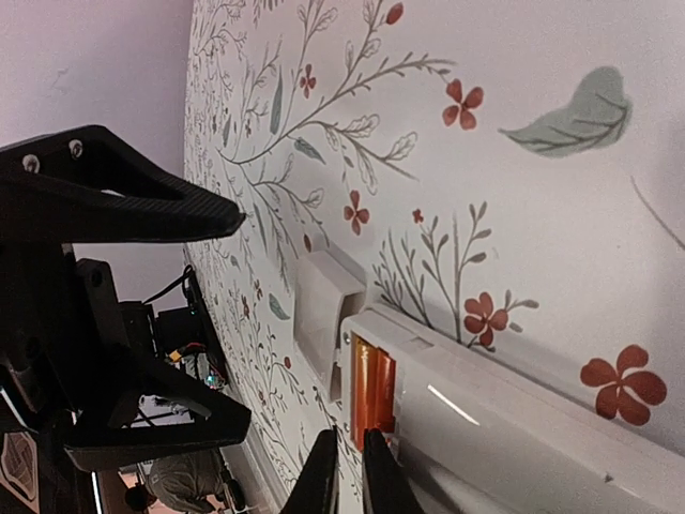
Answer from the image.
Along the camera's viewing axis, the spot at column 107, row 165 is 11 cm out.
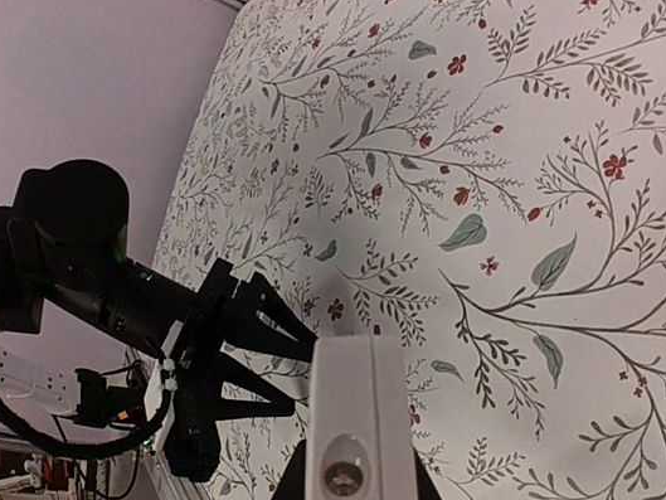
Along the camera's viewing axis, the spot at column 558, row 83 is 21 cm out.
